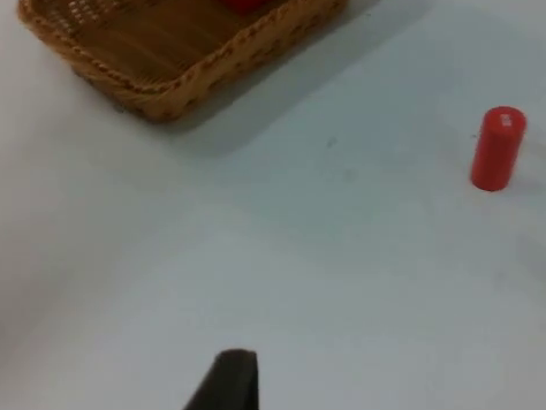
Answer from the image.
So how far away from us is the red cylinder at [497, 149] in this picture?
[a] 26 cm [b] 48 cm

[b] 48 cm

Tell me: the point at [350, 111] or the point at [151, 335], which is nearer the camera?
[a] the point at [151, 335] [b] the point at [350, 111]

[a] the point at [151, 335]

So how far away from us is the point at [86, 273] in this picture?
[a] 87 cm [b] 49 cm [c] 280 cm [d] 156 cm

[b] 49 cm

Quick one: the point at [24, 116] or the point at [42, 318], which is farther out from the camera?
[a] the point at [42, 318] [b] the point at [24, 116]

[b] the point at [24, 116]

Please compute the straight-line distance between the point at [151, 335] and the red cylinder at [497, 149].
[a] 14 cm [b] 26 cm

[b] 26 cm

